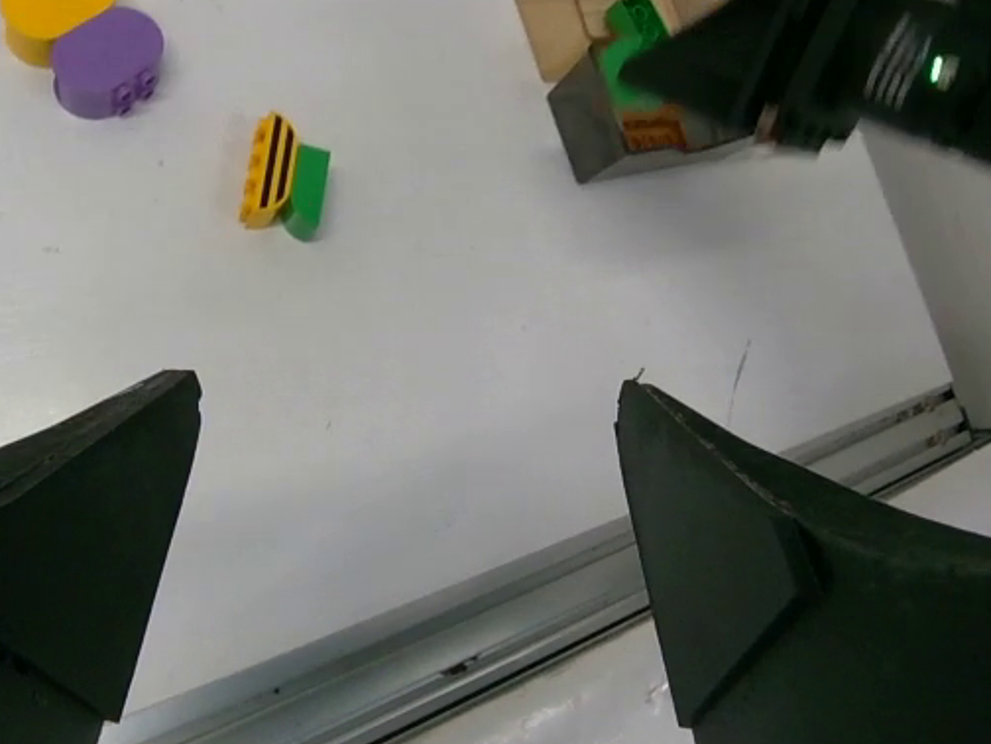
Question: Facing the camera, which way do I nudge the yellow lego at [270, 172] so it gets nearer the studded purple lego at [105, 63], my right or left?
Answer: Right

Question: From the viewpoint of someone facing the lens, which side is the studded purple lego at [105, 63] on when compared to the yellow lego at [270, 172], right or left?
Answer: Right

